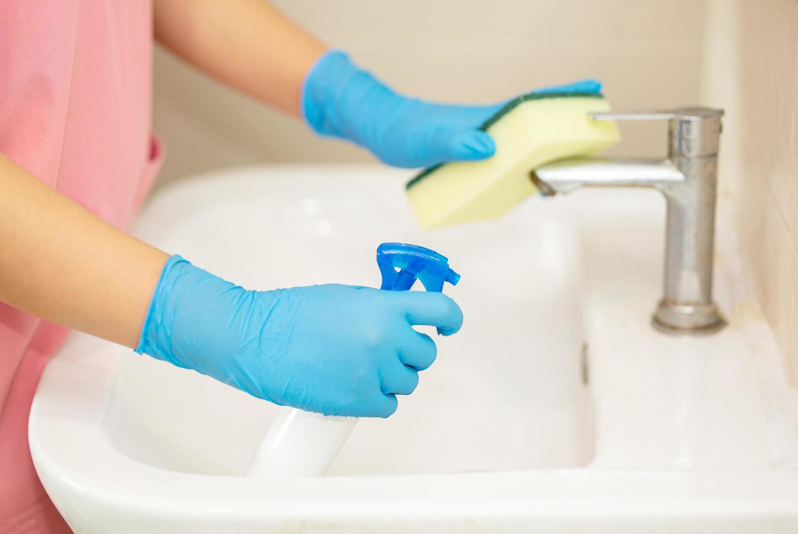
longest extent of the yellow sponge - 157 millimetres
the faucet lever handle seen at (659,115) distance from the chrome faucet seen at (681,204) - 66 millimetres
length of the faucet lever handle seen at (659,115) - 93 millimetres
